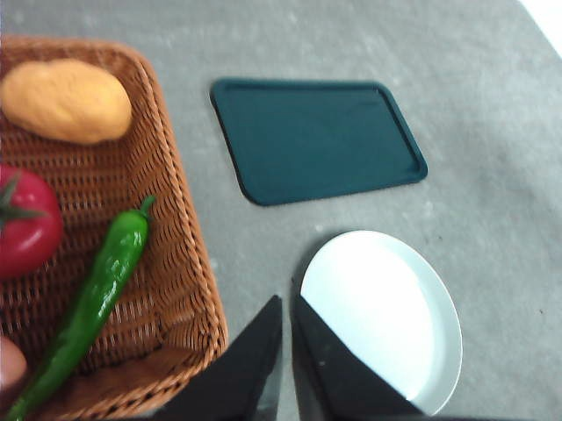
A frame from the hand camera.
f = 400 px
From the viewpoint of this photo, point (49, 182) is 32.8cm away.
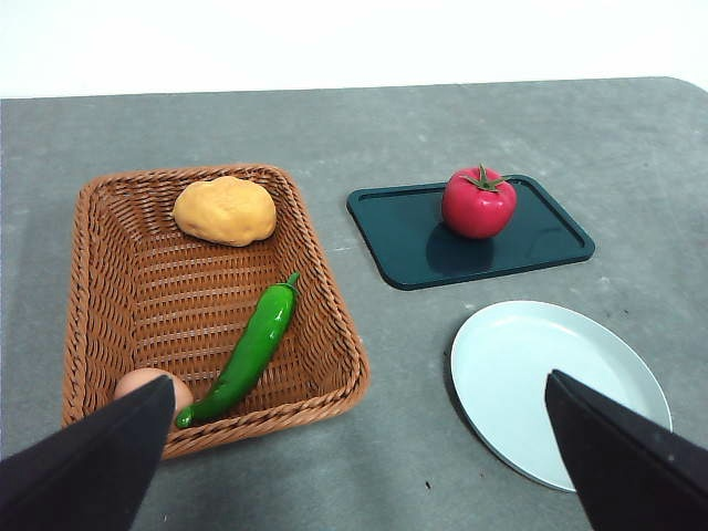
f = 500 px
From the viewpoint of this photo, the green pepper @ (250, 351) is 38.5cm away.
